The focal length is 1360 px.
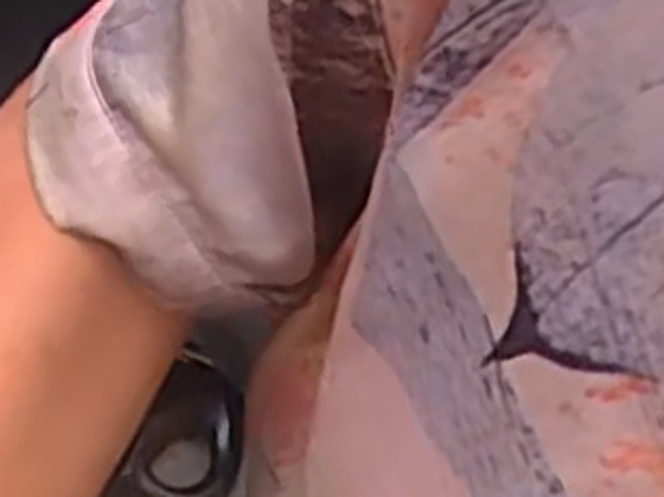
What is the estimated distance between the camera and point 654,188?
0.716 feet

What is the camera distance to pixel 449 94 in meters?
0.254

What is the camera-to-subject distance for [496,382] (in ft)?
0.815

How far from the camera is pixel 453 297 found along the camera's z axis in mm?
257

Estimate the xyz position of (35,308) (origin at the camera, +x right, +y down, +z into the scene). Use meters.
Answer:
(-0.071, 0.014, 0.322)

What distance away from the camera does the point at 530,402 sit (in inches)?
9.56

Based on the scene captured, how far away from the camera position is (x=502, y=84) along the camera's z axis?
246 mm

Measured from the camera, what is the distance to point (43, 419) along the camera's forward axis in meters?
0.331

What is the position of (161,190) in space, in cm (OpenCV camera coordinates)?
(-4.1, -1.4, 32.9)

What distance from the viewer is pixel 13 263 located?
32.2cm

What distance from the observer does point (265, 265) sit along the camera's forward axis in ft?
1.063
